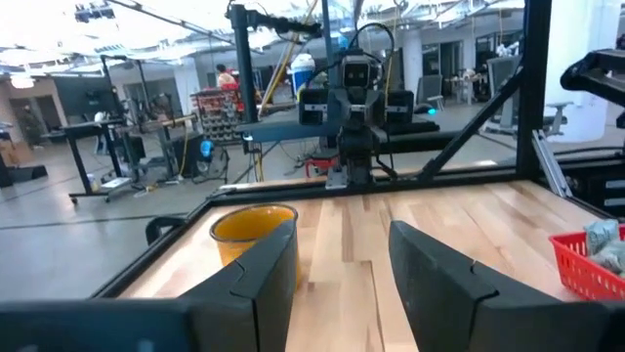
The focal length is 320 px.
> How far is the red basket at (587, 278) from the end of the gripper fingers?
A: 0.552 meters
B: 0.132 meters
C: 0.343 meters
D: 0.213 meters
C: 0.343 meters
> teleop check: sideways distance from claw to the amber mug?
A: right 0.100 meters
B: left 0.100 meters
B: left 0.100 meters
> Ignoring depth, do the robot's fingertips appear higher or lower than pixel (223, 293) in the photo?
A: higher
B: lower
A: higher
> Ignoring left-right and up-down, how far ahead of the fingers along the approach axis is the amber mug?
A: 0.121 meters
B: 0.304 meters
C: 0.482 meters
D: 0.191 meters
B: 0.304 meters
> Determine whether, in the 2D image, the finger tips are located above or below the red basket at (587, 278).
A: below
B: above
B: above
